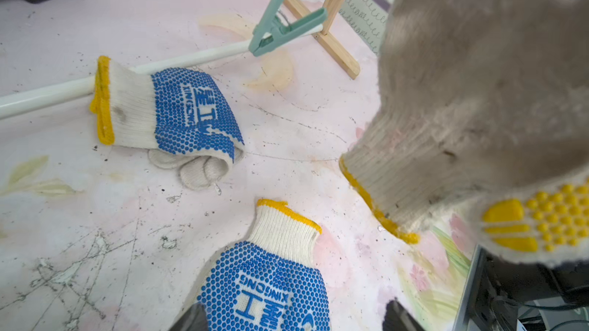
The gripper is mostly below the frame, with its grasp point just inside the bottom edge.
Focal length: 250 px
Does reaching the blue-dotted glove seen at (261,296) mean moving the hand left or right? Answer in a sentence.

With the gripper as reference, the blue-dotted glove seen at (261,296) sits to the left.

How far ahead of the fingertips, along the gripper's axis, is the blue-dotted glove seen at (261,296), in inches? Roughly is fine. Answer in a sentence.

In the gripper's forward direction, the gap from the tips to the blue-dotted glove seen at (261,296) measures 3 inches.

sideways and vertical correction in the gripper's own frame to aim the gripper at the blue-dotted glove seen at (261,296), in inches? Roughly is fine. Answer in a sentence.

In the end effector's frame, pointing the fingers straight at the blue-dotted glove seen at (261,296) calls for a shift of 1 inch left and 4 inches down.

